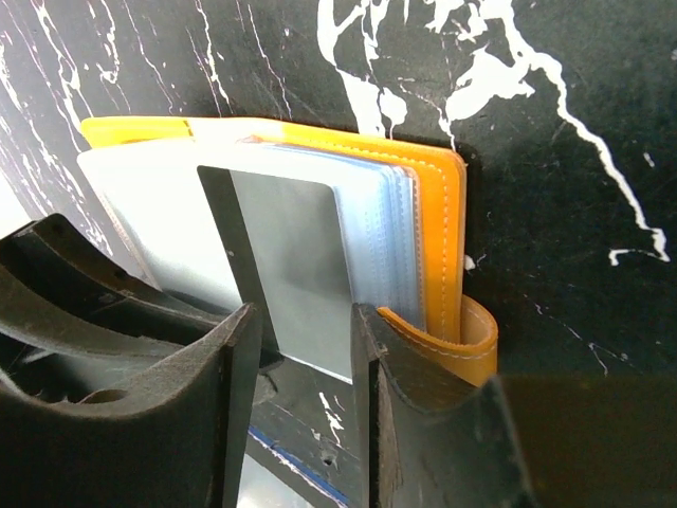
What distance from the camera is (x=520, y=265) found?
0.109 metres

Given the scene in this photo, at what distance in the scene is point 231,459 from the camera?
10.5cm

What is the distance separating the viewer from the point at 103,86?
0.211 m

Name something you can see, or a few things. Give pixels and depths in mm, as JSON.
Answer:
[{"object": "card holder", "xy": [439, 233], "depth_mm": 113}, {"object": "silver-grey credit card", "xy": [291, 265], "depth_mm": 153}]

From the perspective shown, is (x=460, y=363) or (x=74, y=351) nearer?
(x=460, y=363)

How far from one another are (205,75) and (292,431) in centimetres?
22.7

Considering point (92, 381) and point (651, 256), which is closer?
point (651, 256)

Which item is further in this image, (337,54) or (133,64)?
(133,64)

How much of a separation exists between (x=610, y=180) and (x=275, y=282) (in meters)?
0.110

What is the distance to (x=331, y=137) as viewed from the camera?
12.4 centimetres

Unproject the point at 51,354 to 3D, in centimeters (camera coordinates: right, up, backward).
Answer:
(-10.7, -3.7, -16.6)

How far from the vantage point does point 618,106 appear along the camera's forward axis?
0.258 ft

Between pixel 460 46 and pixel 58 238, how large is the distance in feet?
0.598

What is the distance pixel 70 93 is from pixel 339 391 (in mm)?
213

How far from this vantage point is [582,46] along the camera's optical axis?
0.255 ft

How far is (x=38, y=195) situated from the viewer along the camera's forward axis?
44.6cm

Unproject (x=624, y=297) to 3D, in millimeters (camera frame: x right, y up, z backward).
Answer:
(60, -9, -96)

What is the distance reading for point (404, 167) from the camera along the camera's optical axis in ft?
0.362
